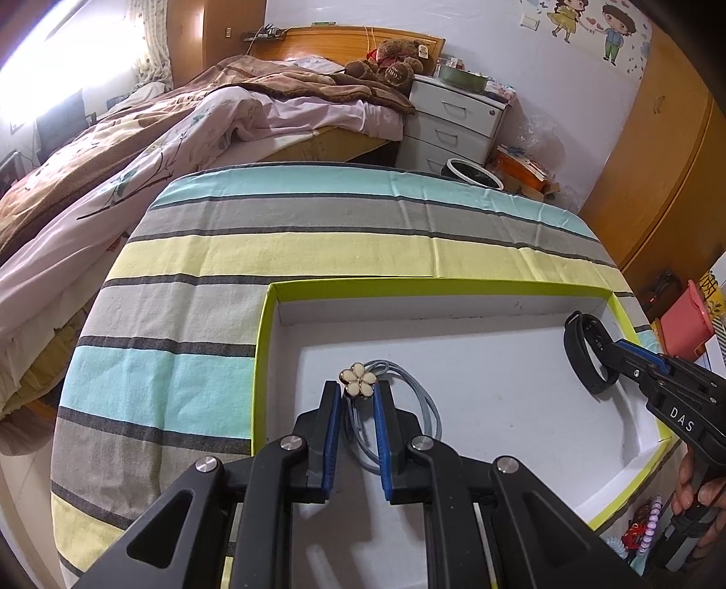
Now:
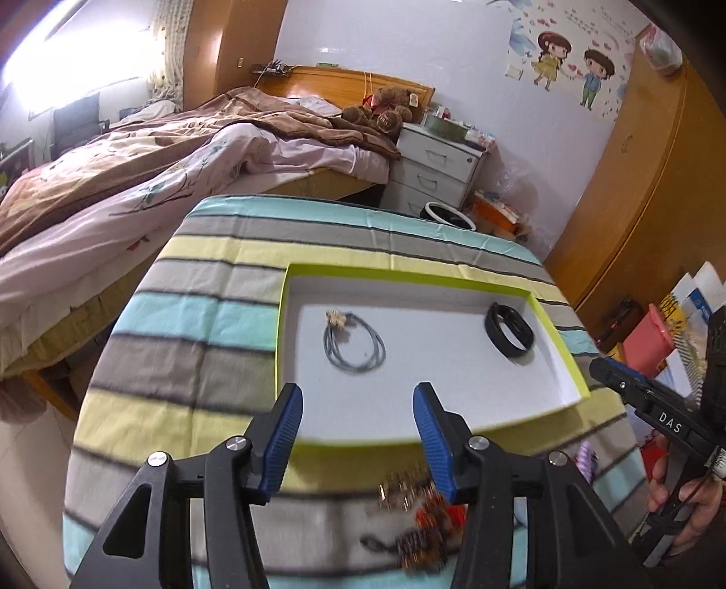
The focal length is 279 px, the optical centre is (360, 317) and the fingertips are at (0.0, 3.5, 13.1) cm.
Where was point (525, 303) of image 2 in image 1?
[604, 305]
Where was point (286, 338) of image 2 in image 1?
[276, 414]
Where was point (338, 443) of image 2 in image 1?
out of view
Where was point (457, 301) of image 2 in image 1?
[529, 312]
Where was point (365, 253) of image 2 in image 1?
[394, 240]
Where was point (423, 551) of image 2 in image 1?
out of view
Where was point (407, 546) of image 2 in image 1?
out of view
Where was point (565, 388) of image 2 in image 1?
[644, 425]
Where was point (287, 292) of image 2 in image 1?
[273, 328]
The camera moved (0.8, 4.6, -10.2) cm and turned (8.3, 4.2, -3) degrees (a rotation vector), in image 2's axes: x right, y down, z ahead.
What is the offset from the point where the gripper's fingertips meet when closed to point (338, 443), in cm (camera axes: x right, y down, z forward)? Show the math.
Same point in image 1: out of view, so can't triangulate
Estimated depth ≈ 13.4 cm
Right of the camera ≈ -1.1 cm
Down from the camera ≈ 6.5 cm
Offset = (right, down, depth) − fingertips = (-1.1, 6.5, 13.4) − (0.0, 3.5, 13.1) = (-1.1, 3.0, 0.3) cm
If I closed now, would that point be between the fingertips? no
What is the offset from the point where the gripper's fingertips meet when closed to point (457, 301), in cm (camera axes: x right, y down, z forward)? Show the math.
Same point in image 1: (529, 312)
Lens distortion: large, but it mostly cancels out here
With the camera's turn undone = (529, 312) rotated by (-8.3, -4.2, 3) degrees = (503, 360)
Parallax in y = 360 − 301 = 59 px
Pixels from centre = 360 − 317 = 43 px
Depth = (focal length × move down − pixels from centre × move ahead) ÷ parallax = (279 × 4.6 − 43 × (-10.2)) ÷ 59 = (1283.4 − (-438.6)) ÷ 59 = 1722 ÷ 59 = 29.2 cm
Right of the camera ≈ 10.7 cm
Down from the camera ≈ -1.7 cm
Offset = (right, down, depth) − fingertips = (10.7, -1.7, 29.2) − (0.0, 3.5, 13.1) = (10.7, -5.2, 16.1) cm
If I closed now, would that point be between the fingertips? no
